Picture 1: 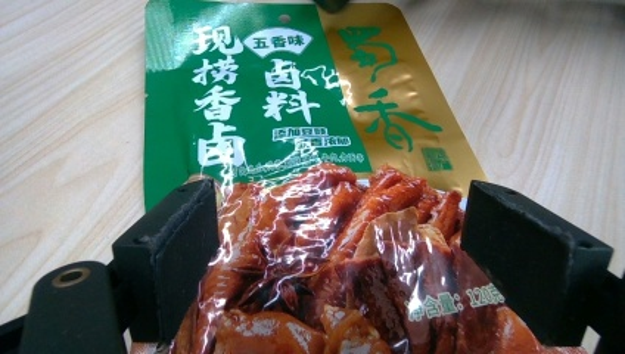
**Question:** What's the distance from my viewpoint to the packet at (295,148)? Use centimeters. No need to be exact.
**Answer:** roughly 15 cm

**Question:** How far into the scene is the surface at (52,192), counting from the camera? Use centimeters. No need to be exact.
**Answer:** roughly 14 cm

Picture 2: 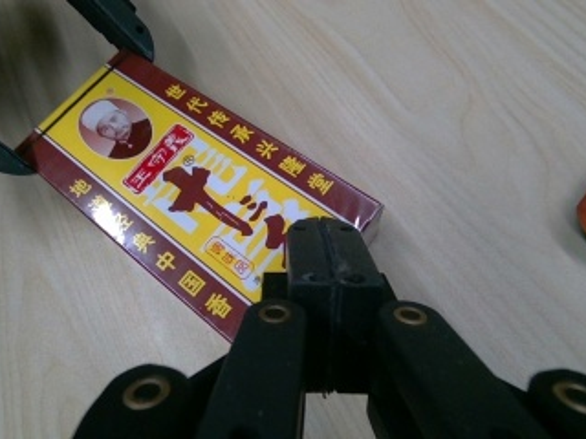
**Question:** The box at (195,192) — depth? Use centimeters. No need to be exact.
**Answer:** roughly 12 cm

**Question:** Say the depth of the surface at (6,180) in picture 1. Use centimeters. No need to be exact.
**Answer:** roughly 15 cm

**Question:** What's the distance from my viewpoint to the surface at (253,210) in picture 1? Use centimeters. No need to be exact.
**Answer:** roughly 11 cm

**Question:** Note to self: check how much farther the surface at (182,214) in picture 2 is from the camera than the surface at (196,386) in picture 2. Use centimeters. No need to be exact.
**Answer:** roughly 6 cm

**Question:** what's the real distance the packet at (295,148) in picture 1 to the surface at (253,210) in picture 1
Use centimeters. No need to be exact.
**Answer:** roughly 4 cm

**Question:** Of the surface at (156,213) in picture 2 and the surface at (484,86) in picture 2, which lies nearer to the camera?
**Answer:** the surface at (156,213) in picture 2

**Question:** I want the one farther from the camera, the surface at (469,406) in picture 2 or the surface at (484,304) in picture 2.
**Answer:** the surface at (484,304) in picture 2

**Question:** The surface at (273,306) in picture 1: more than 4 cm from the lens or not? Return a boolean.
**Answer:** true

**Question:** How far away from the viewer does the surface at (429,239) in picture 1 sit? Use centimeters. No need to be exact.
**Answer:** roughly 10 cm

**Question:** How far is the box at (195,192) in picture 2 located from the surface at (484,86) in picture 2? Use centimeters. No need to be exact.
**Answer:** roughly 12 cm

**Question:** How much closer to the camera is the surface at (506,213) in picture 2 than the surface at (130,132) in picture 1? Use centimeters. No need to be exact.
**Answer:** 3 cm

